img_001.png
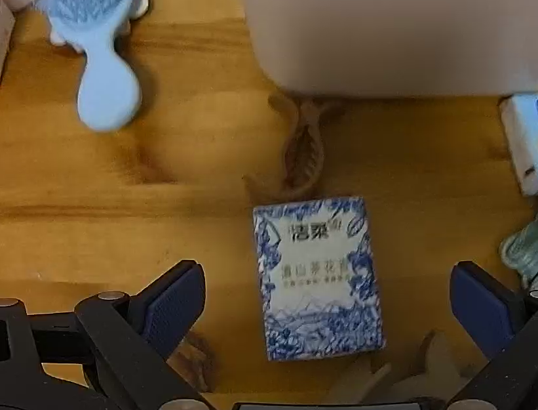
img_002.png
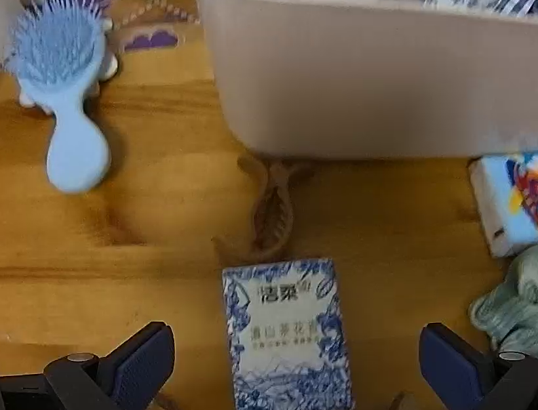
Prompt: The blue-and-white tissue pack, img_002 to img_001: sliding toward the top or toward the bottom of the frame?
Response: toward the top

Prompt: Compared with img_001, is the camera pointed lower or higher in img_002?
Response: higher

